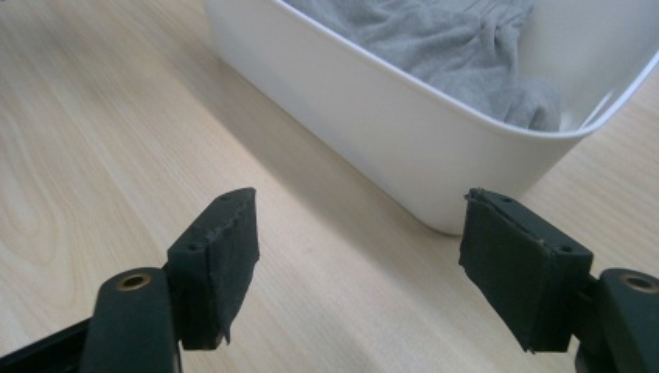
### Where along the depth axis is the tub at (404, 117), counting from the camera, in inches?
The depth is 6.0 in.

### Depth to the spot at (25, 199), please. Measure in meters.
Maybe 0.199 m.

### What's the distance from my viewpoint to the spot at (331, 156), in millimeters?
About 235 mm.

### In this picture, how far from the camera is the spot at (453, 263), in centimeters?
19.5 cm, roughly.

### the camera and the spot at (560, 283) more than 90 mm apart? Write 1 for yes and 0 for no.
0

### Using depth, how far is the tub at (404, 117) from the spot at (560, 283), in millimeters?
roughly 99 mm

